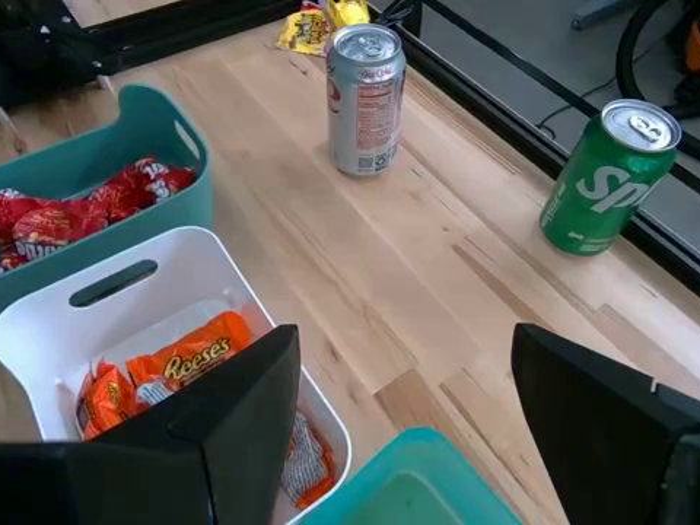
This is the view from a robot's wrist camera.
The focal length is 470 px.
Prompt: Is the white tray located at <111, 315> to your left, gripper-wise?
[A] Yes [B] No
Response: [A]

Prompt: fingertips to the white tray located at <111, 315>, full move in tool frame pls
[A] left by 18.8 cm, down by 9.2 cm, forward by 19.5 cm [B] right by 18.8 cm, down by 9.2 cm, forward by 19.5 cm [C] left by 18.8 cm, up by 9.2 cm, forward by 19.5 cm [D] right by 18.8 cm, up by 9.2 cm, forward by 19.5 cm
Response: [A]

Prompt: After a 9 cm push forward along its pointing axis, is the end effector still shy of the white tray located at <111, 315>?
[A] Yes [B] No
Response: [A]

